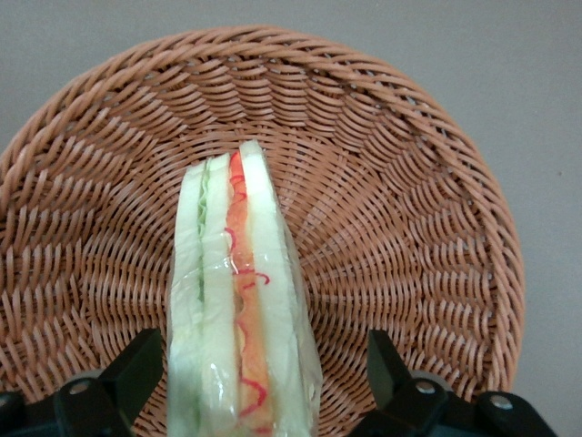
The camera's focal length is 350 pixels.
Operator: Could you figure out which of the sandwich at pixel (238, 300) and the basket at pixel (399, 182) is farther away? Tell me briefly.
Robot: Looks like the basket.
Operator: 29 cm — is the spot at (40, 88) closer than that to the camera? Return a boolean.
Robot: true
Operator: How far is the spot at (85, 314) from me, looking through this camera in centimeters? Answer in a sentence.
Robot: I'd say 22.3 cm.
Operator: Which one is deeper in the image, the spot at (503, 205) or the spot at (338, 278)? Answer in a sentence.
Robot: The spot at (338, 278), it's more distant.
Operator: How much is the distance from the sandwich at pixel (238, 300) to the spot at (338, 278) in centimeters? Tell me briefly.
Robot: Just about 10.2 cm.
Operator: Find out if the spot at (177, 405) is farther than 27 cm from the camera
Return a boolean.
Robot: false
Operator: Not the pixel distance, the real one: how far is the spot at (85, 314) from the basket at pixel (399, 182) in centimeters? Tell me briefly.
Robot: About 21.3 cm apart.
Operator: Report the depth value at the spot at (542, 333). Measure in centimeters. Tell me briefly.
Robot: 24.7 cm.
